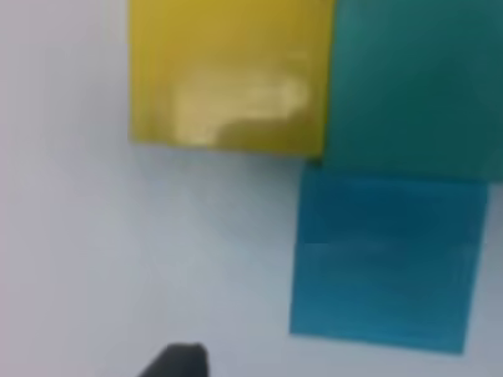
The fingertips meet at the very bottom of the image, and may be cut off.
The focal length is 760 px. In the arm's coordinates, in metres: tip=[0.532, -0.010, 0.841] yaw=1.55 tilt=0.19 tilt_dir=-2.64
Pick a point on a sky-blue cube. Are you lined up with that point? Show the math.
Sky-blue cube: at (387, 260)
Where the gripper would land: (353, 280)
Gap right in the image ≈ 0.007 m
Gap up in the image ≈ 0.005 m
Image right, in the arm's axes = (cos(yaw), sin(yaw)) = (cos(1.55), sin(1.55)) = (0.021, 1.000)
Image up, in the arm's axes = (-sin(yaw), cos(yaw)) = (-1.000, 0.021)
Move = gap right · image right + gap up · image up = 0.007 · (0.021, 1.000) + 0.005 · (-1.000, 0.021) = (-0.005, 0.007) m
New position = tip + move = (0.532, -0.010) + (-0.005, 0.007) = (0.527, -0.003) m
Length of the move = √((-0.005)² + 0.007²) = 0.009 m
Lined up (within 0.02 m)? 0.009 < 0.02, so yes
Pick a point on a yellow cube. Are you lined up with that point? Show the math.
Yellow cube: at (231, 46)
Where the gripper would land: (353, 280)
Gap right in the image ≈ -0.024 m
Gap up in the image ≈ 0.049 m
Image right, in the arm's axes = (cos(yaw), sin(yaw)) = (cos(1.55), sin(1.55)) = (0.021, 1.000)
Image up, in the arm's axes = (-sin(yaw), cos(yaw)) = (-1.000, 0.021)
Move = gap right · image right + gap up · image up = -0.024 · (0.021, 1.000) + 0.049 · (-1.000, 0.021) = (-0.050, -0.023) m
New position = tip + move = (0.532, -0.010) + (-0.050, -0.023) = (0.482, -0.033) m
Length of the move = √((-0.050)² + (-0.023)²) = 0.055 m
Lined up (within 0.02 m)? 0.055 ≥ 0.02, so no
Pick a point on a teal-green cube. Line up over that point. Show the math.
Teal-green cube: at (431, 78)
Where the gripper would land: (353, 280)
Gap right in the image ≈ 0.014 m
Gap up in the image ≈ 0.043 m
Image right, in the arm's axes = (cos(yaw), sin(yaw)) = (cos(1.55), sin(1.55)) = (0.021, 1.000)
Image up, in the arm's axes = (-sin(yaw), cos(yaw)) = (-1.000, 0.021)
Move = gap right · image right + gap up · image up = 0.014 · (0.021, 1.000) + 0.043 · (-1.000, 0.021) = (-0.043, 0.015) m
New position = tip + move = (0.532, -0.010) + (-0.043, 0.015) = (0.489, 0.005) m
Length of the move = √((-0.043)² + 0.015²) = 0.046 m
Lined up to begin with (within 0.02 m)? 0.046 ≥ 0.02, so no
